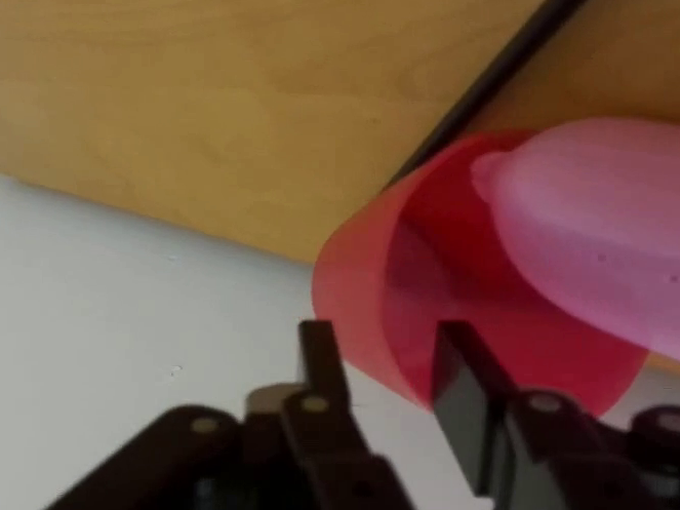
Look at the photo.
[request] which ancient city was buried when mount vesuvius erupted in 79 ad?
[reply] pompeii was buried by the eruption, along with nearby herculaneum.
[request] Using depth, how far is the thin black rod-like utensil near (534, 36) from the point at (319, 441)?
[reply] roughly 4.7 in
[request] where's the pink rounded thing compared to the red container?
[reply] at the container's open mouth, partly covering it
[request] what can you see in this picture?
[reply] a red cup-like container, a smooth pink object, a thin black rod, a wooden surface, a pale surface and a dark gripper
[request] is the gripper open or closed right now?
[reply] the gripper is open, with a gap between its two fingers.
